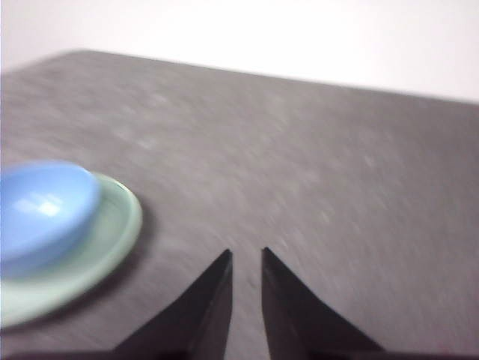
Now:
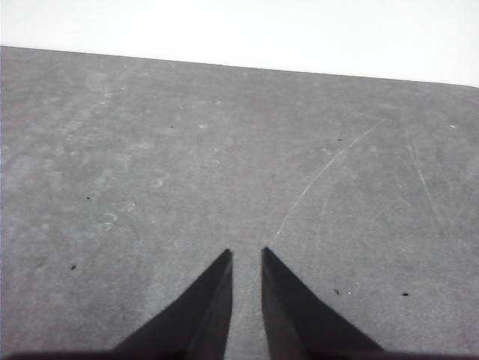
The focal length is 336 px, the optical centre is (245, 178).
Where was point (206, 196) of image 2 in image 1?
[373, 244]
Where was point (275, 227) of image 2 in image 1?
[446, 298]
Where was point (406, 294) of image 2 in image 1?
out of view
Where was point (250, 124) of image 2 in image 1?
[425, 168]
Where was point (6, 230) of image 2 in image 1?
[206, 241]
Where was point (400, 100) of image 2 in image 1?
out of view
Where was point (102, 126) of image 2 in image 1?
[279, 153]
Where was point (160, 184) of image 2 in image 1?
[328, 221]
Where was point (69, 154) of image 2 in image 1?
[253, 178]
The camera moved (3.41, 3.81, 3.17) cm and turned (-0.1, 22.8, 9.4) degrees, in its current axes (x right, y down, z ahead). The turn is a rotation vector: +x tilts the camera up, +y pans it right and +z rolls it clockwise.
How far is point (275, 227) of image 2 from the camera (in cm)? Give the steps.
Match in image 1: (446, 298)
Lens distortion: small
Corrected for the turn = (446, 298) rotated by (0.1, -22.8, -9.4) degrees = (307, 261)
Disparity in y = 261 - 227 = 34 px
Pixels from centre = 261 - 178 = 83 px
Depth = (focal length · move down - pixels from centre · move ahead) / disparity = (336 · 3.81 - 83 · 3.17) / 34 = (1280.16 - 263.11) / 34 = 1017.05 / 34 = 29.9 cm
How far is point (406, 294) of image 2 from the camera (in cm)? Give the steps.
Match in image 1: out of view, so can't triangulate
Depth by eye ≈ 25.9 cm
